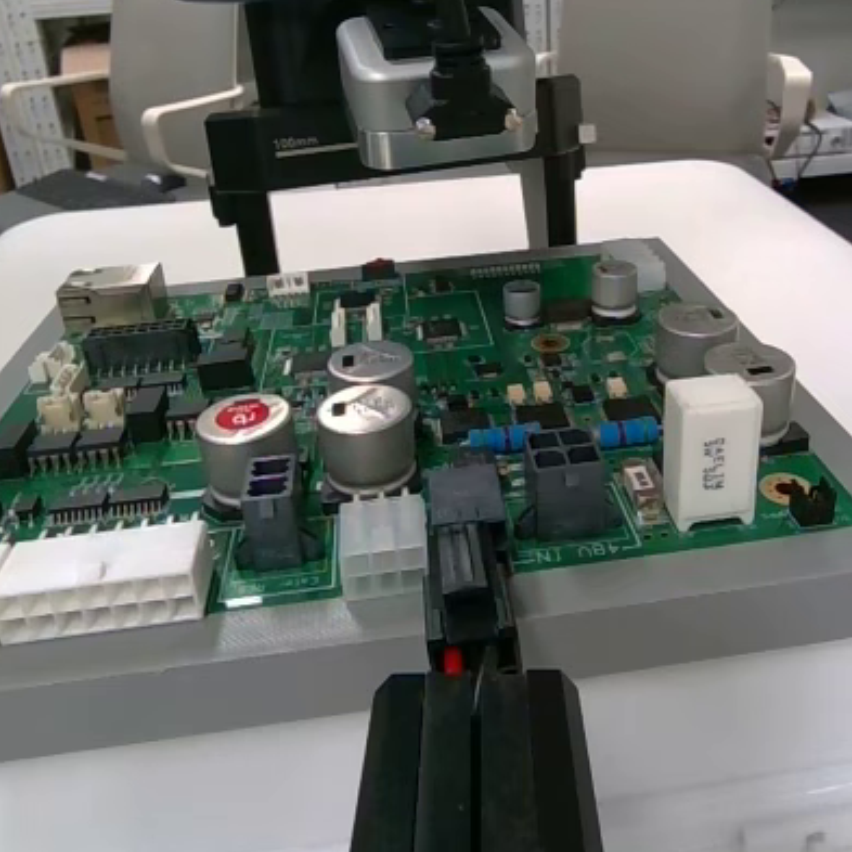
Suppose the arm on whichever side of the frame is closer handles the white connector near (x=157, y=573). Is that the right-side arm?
no
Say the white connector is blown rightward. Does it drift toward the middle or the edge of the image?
the middle
